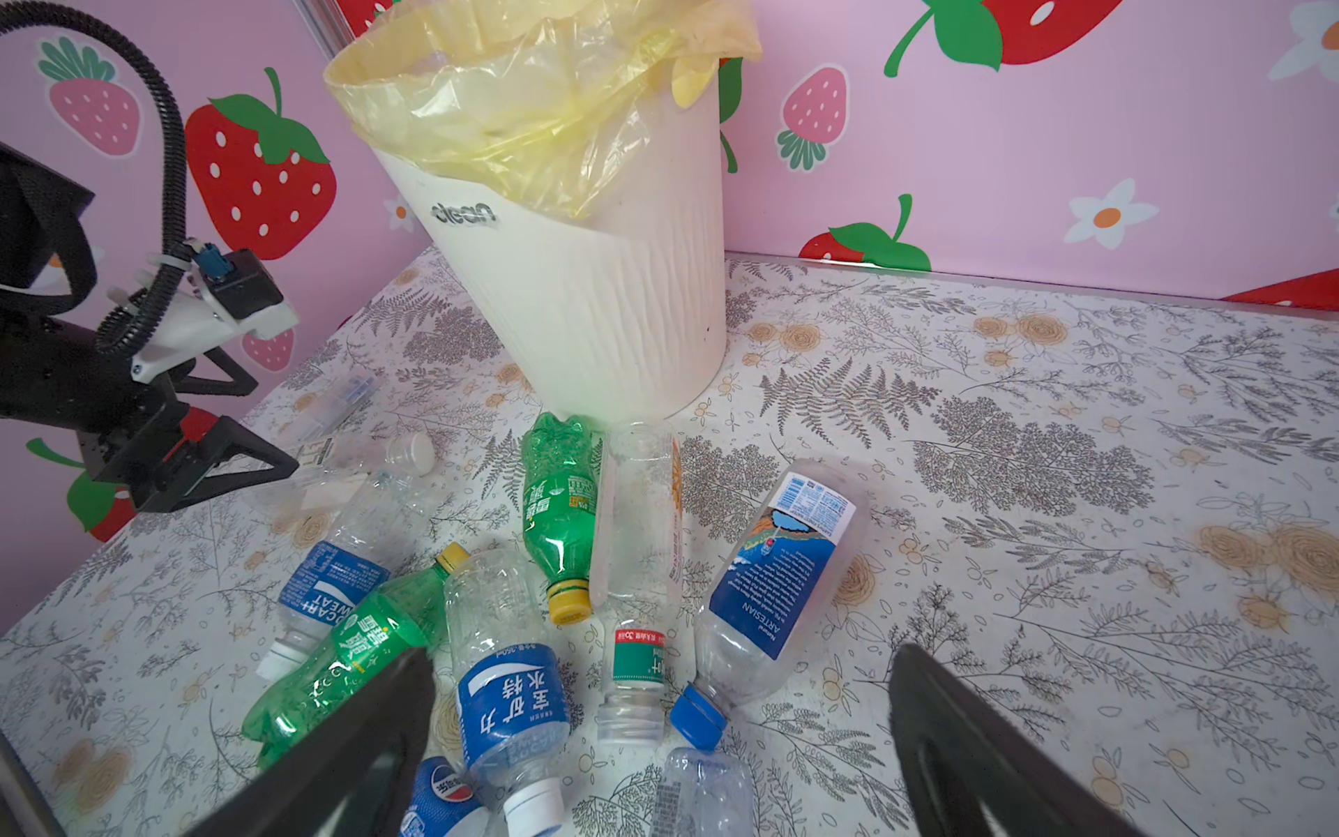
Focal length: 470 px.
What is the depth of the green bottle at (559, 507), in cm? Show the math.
Actual size: about 15.6 cm
Endpoints: (557, 419), (562, 624)
Apparent size = sqrt((562 - 557)^2 + (624 - 419)^2) = 205 px
Distance from the camera = focal length * actual size / apparent size = 470 * 15.6 / 205 = 35.8 cm
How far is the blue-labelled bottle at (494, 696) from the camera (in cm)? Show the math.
Actual size: about 6.1 cm
Endpoints: (457, 701), (562, 687)
Apparent size = sqrt((562 - 457)^2 + (701 - 687)^2) = 106 px
Distance from the camera = focal length * actual size / apparent size = 470 * 6.1 / 106 = 27.0 cm
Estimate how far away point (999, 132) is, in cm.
42.8
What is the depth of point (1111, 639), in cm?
28.7
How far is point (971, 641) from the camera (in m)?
0.300
